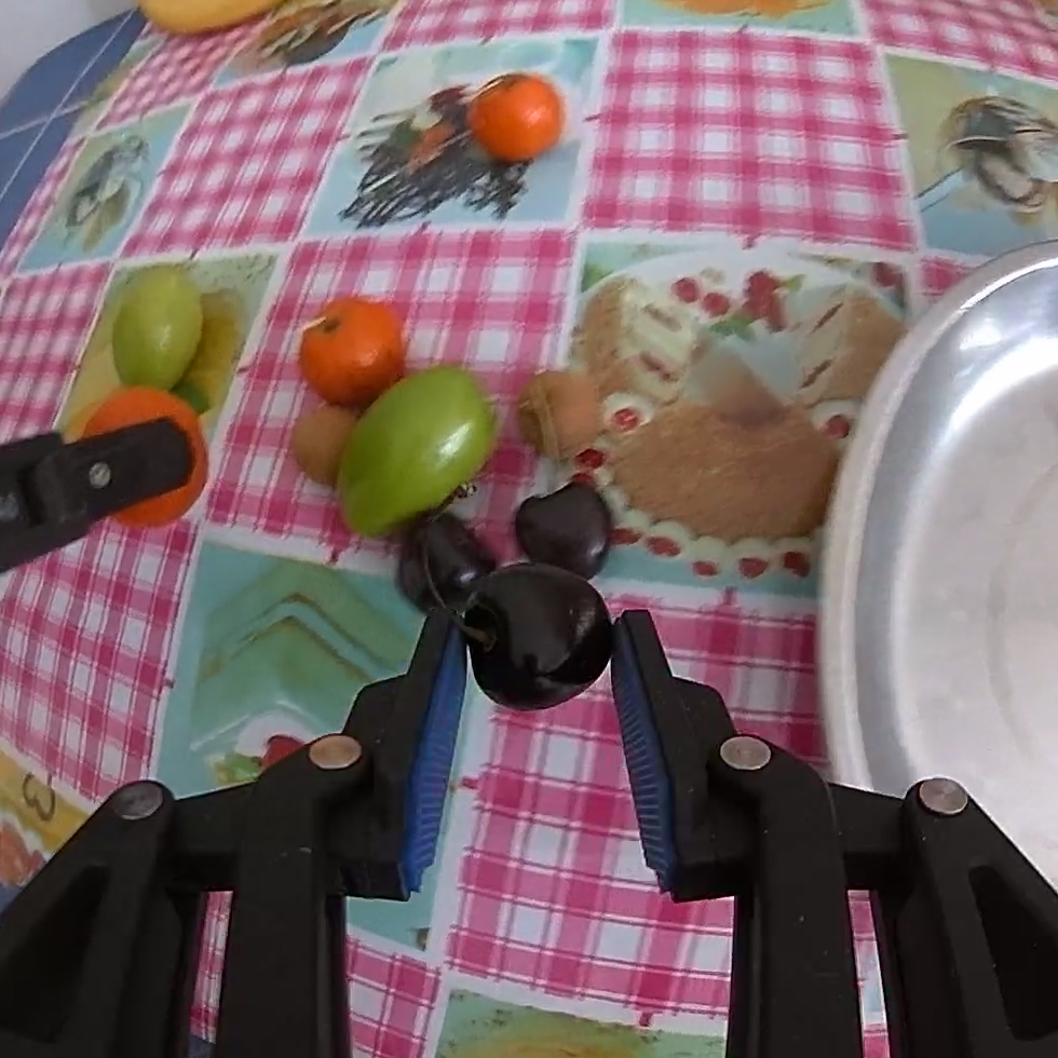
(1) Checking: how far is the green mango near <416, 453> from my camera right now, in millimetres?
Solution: 178 millimetres
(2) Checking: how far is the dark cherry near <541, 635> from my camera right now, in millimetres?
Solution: 111 millimetres
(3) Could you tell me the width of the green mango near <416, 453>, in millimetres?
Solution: 35 millimetres
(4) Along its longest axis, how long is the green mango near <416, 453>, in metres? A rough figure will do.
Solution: 0.05 metres
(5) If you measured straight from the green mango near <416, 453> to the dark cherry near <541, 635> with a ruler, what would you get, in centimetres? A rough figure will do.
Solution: 8 centimetres
